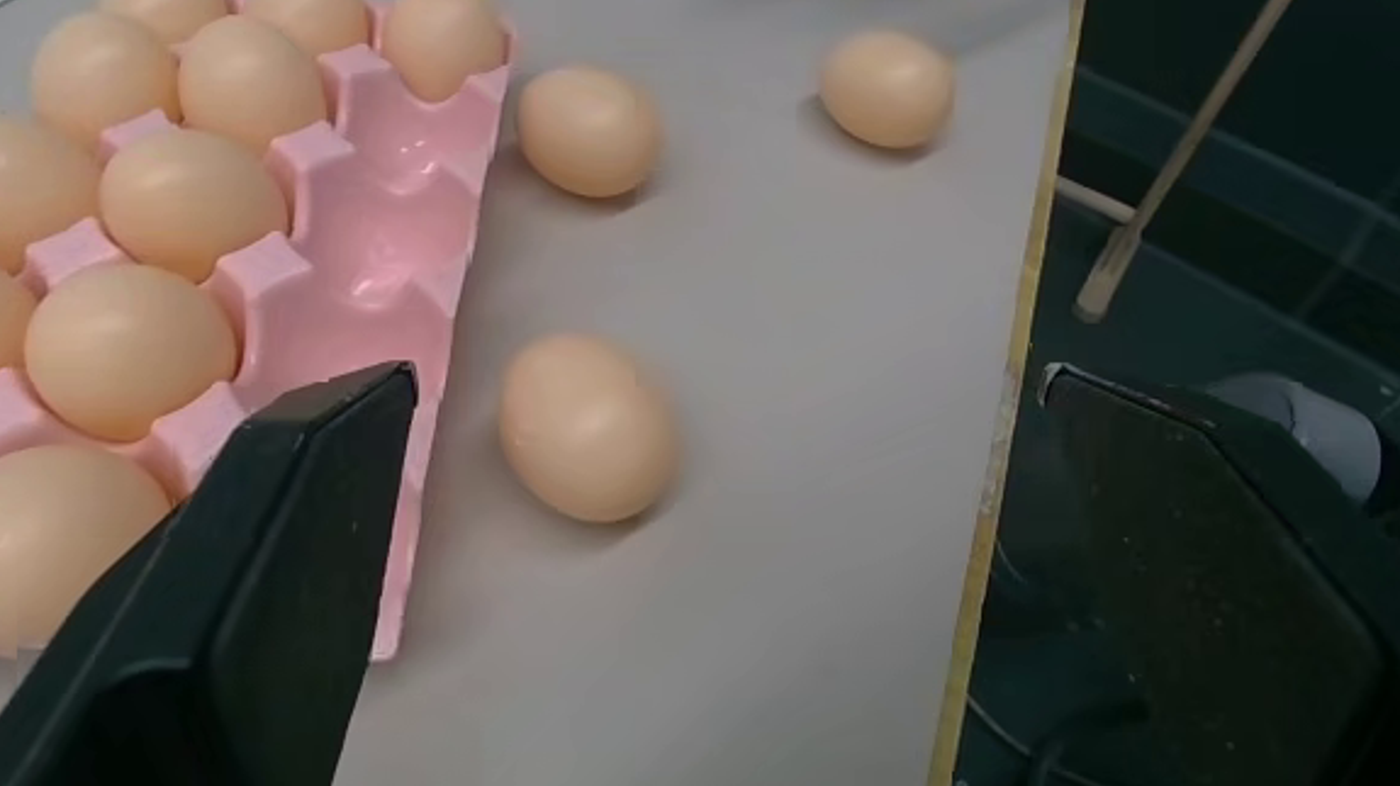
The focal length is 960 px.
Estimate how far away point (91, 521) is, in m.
0.170
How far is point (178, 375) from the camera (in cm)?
19.8
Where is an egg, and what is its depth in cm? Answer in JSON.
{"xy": [122, 344], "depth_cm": 19.2}
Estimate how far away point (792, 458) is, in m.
0.239
